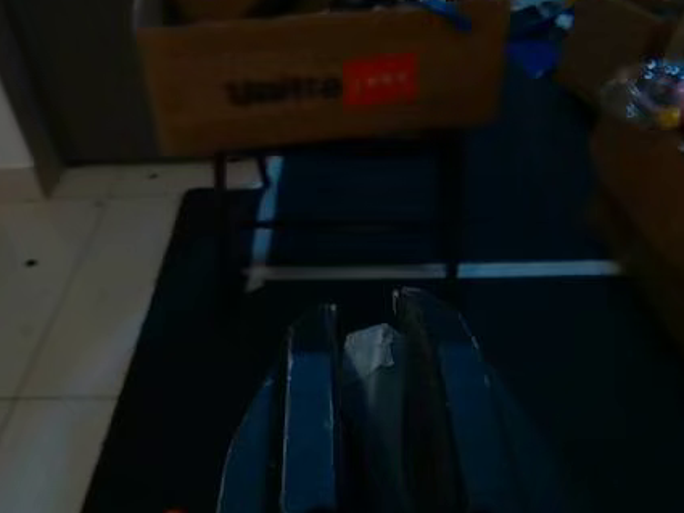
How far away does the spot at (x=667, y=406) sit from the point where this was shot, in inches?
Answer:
38.9 in
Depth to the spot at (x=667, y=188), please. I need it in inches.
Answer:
38.7 in
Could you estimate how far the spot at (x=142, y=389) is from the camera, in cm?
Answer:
106.6 cm
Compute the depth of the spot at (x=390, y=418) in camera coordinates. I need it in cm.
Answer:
8.9 cm
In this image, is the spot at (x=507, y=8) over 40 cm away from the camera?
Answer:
yes
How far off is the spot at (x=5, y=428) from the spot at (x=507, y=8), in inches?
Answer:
37.7 in
